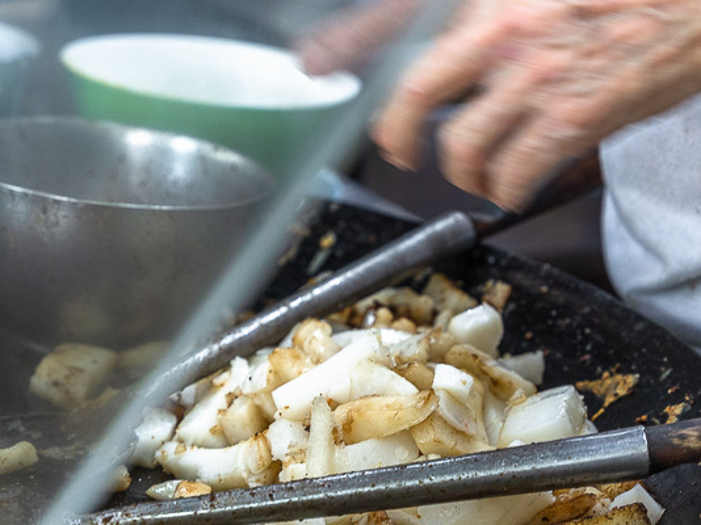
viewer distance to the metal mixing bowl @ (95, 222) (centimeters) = 72.5
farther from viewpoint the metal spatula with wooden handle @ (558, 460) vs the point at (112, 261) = point at (112, 261)
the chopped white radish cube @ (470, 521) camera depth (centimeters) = 61.5
